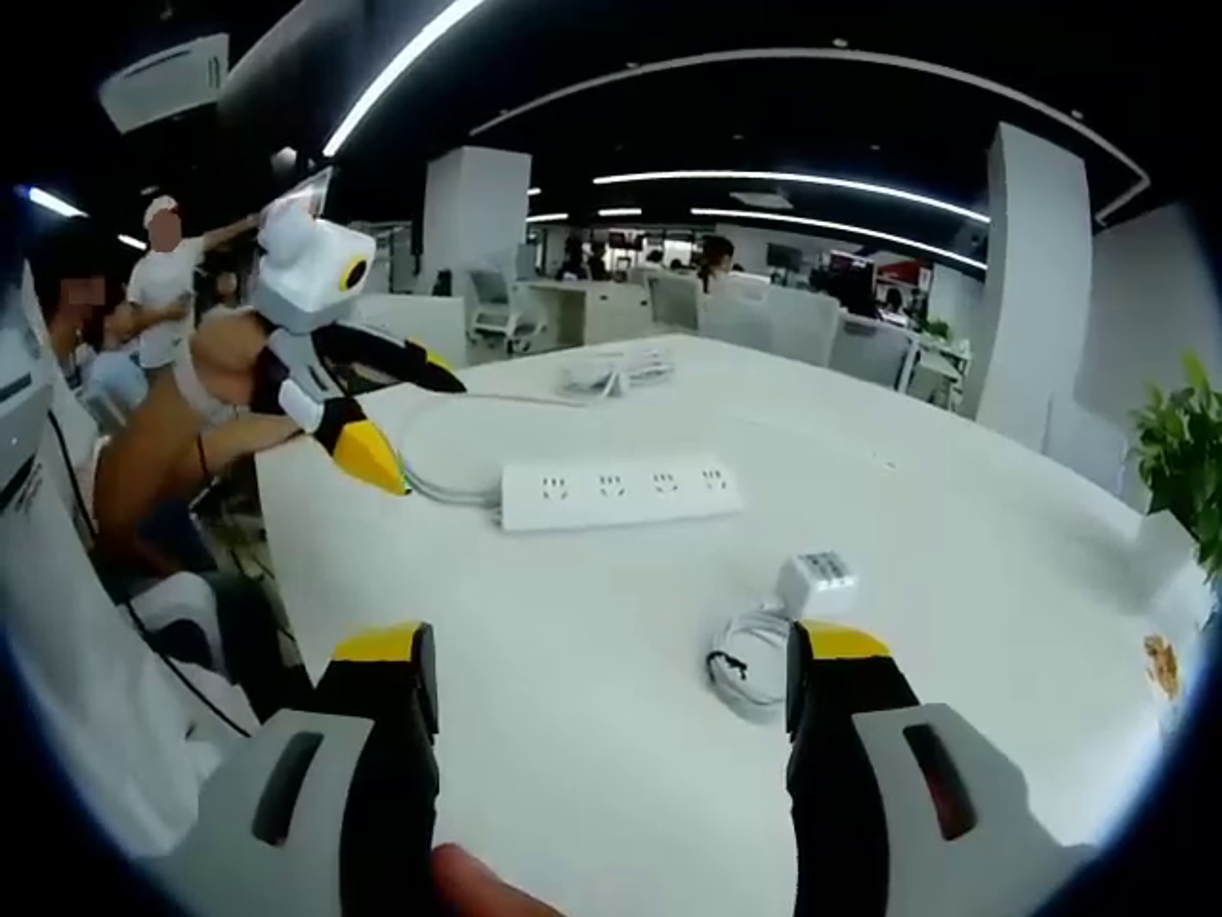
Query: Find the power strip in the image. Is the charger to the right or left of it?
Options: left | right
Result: right
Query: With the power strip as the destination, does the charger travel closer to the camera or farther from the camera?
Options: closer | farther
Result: farther
